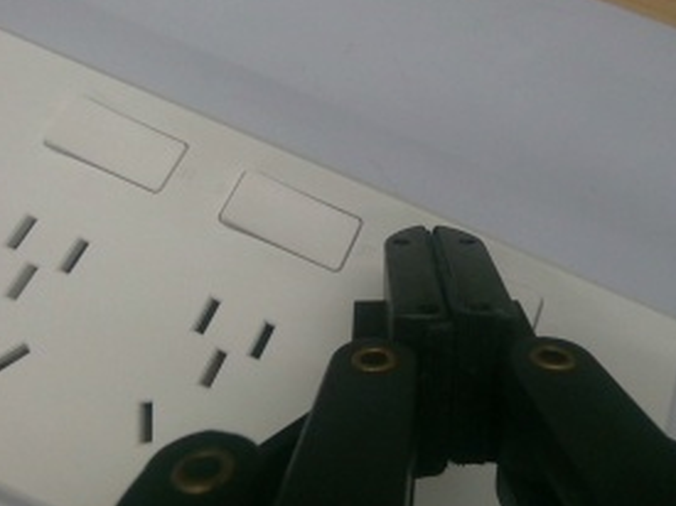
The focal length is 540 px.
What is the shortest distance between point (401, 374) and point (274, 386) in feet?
0.152

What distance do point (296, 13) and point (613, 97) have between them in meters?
0.102

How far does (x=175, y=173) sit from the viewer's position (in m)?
0.120

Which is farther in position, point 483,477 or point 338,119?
point 338,119

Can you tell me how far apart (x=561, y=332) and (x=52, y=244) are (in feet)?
0.357

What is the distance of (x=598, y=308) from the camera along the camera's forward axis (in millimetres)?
114

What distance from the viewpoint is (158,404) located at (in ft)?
0.347

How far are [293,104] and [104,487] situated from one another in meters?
0.106

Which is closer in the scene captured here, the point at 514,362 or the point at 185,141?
the point at 514,362

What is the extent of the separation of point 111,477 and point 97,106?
79 millimetres

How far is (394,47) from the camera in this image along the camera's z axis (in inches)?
6.40

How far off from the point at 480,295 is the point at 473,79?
10.5 centimetres

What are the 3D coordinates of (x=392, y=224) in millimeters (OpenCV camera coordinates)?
(12, -6, 119)

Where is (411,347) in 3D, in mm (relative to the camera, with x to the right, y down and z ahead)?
(10, 13, 73)

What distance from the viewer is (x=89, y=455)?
103 mm

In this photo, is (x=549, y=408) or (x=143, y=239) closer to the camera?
(x=549, y=408)

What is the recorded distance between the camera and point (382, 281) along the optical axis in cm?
11.4

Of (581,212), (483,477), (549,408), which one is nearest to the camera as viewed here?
(549,408)

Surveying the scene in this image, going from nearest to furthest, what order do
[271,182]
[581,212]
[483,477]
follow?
[483,477]
[271,182]
[581,212]

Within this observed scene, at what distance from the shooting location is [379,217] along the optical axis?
0.390 ft

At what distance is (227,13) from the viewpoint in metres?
0.164

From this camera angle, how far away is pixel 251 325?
0.111 metres

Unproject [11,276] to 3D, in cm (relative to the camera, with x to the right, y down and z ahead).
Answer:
(-6.6, 0.5, 11.2)
